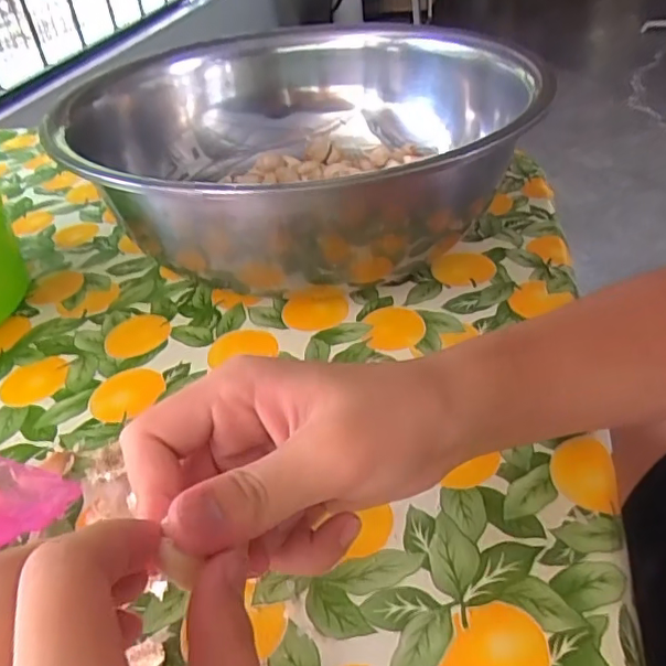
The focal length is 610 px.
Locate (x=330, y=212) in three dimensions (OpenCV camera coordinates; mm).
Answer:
(-2, -77, 394)

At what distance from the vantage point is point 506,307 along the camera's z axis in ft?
1.438

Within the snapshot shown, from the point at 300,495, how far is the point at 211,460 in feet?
0.163

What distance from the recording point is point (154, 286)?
0.493m

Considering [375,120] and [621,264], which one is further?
[621,264]

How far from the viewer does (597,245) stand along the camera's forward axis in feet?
5.763

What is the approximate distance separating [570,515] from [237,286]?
0.254 m

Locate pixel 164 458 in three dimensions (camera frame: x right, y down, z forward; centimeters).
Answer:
(-6.3, 4.7, 22.9)

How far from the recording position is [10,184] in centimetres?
67.3

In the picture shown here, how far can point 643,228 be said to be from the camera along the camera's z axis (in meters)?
1.817

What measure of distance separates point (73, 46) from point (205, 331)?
179.4cm

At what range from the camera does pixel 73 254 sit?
0.547 m

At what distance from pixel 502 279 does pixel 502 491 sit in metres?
0.194

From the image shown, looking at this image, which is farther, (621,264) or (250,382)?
(621,264)

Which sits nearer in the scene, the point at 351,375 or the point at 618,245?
the point at 351,375

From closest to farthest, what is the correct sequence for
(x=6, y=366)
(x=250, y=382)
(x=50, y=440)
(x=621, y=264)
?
(x=250, y=382) → (x=50, y=440) → (x=6, y=366) → (x=621, y=264)

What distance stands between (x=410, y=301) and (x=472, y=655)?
256 mm

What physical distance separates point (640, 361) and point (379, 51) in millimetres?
430

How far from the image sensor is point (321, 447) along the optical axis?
220 millimetres

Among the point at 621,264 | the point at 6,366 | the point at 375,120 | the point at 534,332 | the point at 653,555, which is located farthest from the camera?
the point at 621,264

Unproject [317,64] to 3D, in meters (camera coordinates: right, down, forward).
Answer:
(-0.017, -0.279, 0.638)

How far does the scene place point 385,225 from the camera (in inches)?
16.84

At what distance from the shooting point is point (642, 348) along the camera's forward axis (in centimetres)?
32.0
